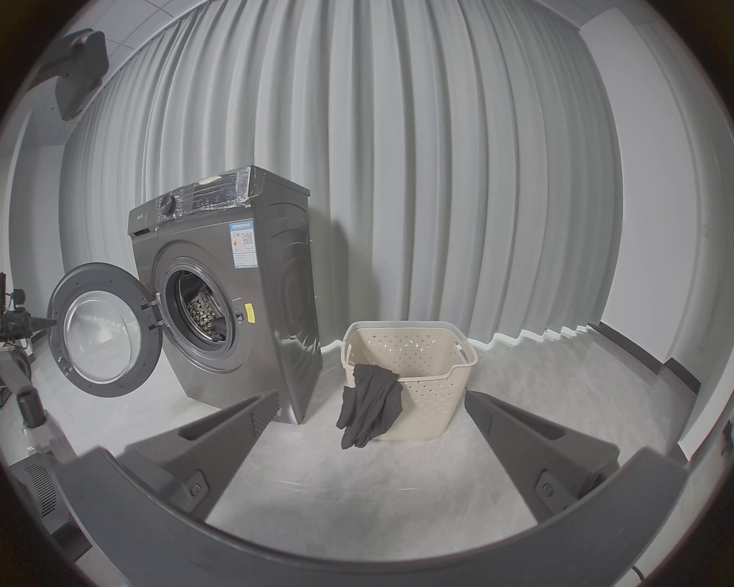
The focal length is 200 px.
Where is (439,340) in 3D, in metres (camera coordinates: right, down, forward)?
(0.271, 0.178, 0.714)

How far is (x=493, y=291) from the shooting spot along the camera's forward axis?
99.9 centimetres

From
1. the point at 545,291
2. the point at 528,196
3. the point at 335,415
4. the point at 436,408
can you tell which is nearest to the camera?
the point at 436,408

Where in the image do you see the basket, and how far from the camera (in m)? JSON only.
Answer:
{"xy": [413, 358], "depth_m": 0.747}

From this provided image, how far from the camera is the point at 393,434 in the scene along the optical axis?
57.9cm

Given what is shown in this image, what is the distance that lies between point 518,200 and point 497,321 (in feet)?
2.337

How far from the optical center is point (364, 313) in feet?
3.574

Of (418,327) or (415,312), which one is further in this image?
(415,312)

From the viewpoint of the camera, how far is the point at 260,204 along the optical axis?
0.406 m

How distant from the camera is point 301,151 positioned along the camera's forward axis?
784 millimetres

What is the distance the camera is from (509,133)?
27.37 inches

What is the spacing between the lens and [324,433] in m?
0.627

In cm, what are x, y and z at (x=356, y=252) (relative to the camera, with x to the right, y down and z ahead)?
(-5.4, -20.0, 95.5)

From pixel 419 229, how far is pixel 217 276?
0.858 meters

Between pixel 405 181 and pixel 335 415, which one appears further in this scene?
pixel 405 181

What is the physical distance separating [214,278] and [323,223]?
606 mm

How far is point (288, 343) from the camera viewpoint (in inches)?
22.92

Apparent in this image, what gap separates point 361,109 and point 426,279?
90.3 centimetres
